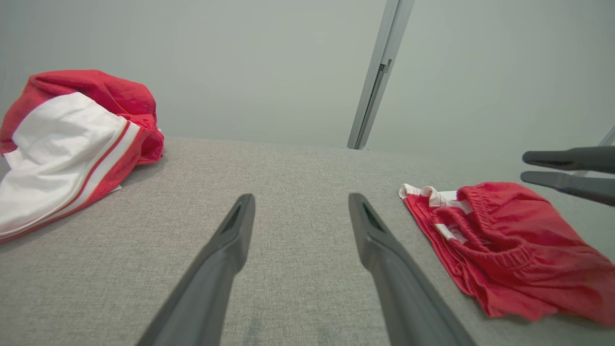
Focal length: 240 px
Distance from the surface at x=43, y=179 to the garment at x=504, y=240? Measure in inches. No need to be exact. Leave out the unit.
16
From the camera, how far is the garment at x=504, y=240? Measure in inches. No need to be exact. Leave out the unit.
8
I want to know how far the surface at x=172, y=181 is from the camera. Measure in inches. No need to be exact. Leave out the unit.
11
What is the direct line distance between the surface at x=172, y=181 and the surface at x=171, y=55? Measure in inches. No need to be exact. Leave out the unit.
18
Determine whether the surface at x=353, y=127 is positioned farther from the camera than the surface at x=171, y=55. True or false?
True
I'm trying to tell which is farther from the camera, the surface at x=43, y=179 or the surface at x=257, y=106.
surface at x=257, y=106
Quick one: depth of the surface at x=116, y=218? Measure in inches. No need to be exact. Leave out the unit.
8
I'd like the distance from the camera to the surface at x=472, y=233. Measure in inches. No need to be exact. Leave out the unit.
9
